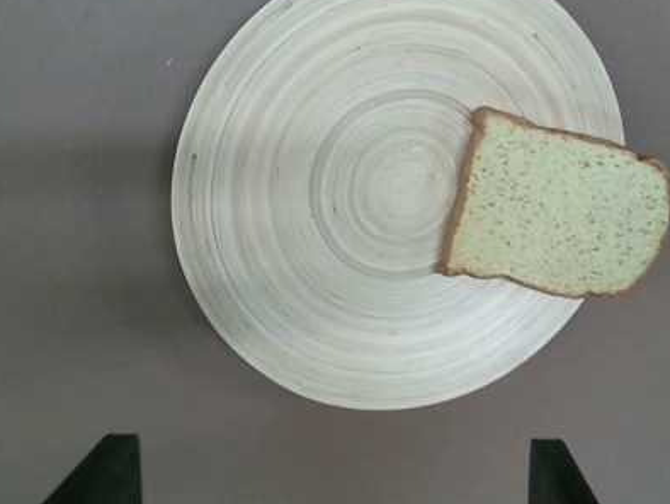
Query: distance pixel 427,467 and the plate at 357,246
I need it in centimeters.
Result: 20.2 cm.
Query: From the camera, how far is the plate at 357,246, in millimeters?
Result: 450 mm.
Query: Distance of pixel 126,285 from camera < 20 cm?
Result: No.
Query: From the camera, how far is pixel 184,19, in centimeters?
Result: 39.0 cm.
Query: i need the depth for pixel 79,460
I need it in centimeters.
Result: 46.9 cm.
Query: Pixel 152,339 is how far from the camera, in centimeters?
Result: 45.3 cm.
